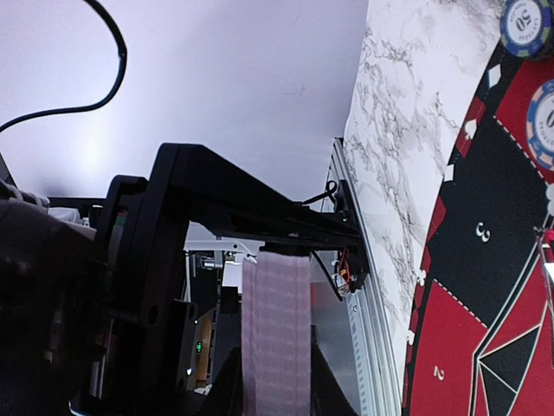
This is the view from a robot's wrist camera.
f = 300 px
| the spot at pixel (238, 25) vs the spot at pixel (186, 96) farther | the spot at pixel (186, 96) |
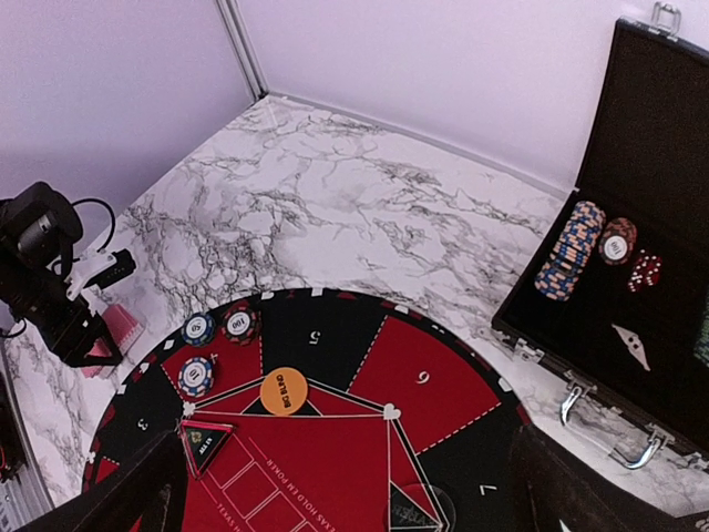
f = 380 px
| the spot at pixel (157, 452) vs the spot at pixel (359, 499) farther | the spot at pixel (359, 499) |
